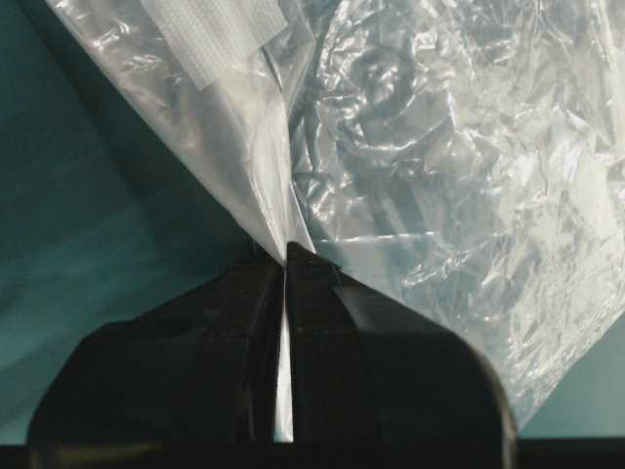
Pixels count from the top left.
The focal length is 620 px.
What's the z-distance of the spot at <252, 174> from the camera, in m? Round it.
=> It's roughly 0.14 m from the lens.
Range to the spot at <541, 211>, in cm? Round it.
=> It's about 19 cm away.
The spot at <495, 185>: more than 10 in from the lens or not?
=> No.
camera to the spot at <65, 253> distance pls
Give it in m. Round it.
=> I'd say 0.11 m.
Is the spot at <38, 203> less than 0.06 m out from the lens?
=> No.
